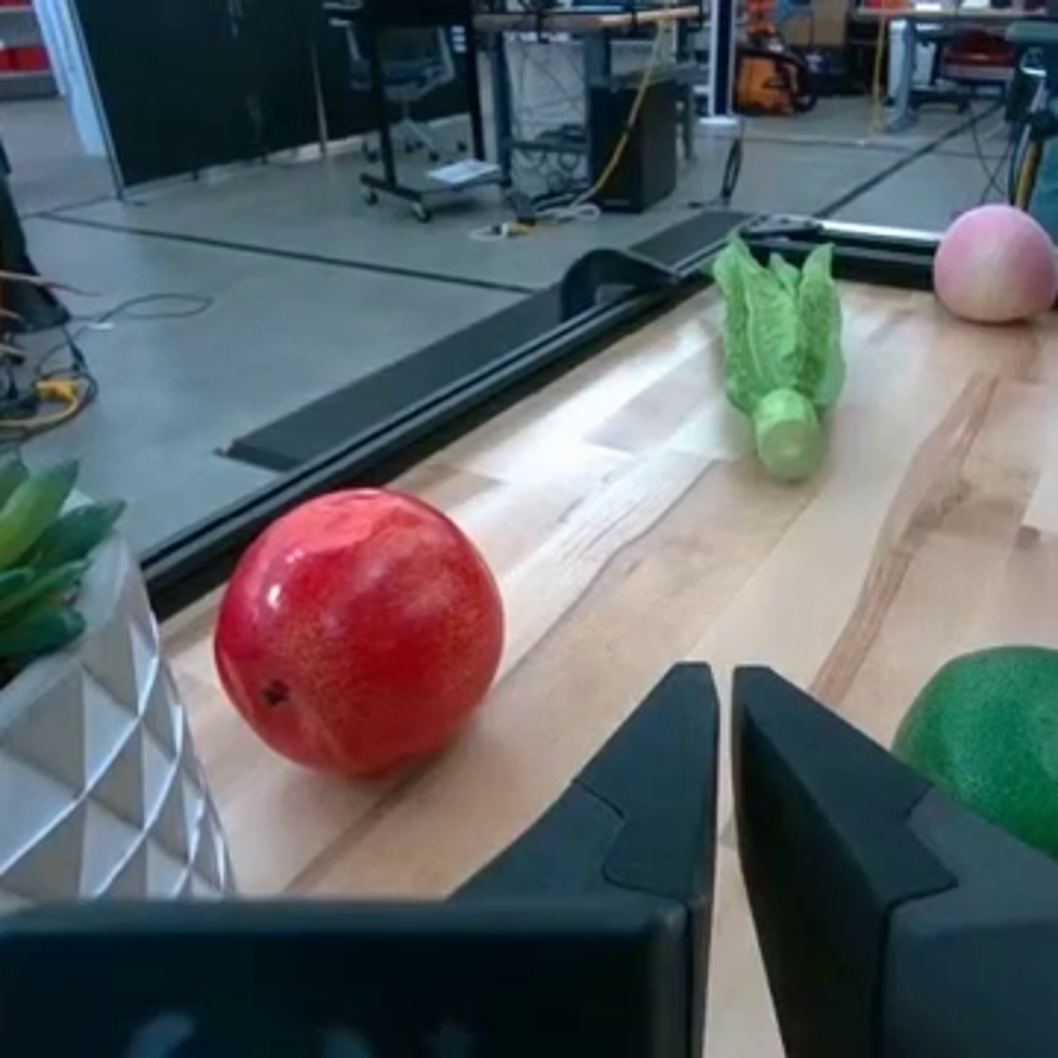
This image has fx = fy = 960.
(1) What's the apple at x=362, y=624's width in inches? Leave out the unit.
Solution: 3.0
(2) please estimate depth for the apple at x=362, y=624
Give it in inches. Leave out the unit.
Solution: 9.9
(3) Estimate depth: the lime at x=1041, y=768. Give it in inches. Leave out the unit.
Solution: 8.2
